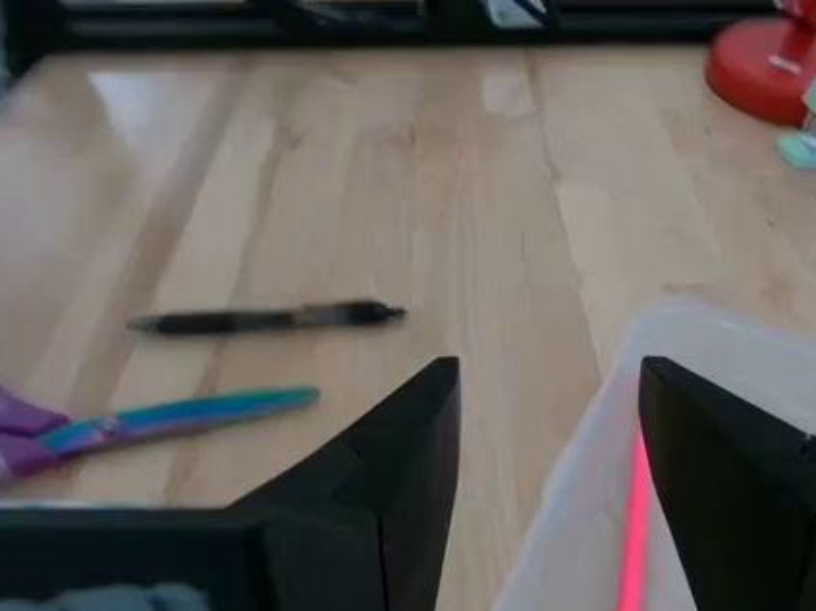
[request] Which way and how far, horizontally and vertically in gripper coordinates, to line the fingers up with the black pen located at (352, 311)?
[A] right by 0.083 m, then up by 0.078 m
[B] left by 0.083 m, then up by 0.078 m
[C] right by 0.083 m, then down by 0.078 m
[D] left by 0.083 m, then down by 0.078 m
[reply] [D]
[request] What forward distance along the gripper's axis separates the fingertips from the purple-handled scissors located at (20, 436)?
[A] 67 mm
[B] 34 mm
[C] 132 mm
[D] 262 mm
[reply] [C]
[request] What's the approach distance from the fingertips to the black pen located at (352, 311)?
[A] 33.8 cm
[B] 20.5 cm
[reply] [B]
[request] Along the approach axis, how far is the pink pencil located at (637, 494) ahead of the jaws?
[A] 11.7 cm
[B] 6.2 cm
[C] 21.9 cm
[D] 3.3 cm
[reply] [A]
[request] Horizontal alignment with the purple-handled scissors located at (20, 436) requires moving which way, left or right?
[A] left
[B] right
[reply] [A]
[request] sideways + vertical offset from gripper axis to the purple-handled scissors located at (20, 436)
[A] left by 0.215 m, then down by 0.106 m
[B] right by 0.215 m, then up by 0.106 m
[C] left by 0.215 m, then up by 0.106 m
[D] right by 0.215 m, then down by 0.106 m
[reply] [A]
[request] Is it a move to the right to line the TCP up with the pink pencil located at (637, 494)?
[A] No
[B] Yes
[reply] [B]
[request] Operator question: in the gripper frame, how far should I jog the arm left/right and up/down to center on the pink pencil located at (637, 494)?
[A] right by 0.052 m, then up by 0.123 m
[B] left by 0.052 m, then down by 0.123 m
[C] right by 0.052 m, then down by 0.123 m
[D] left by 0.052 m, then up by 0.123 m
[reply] [C]
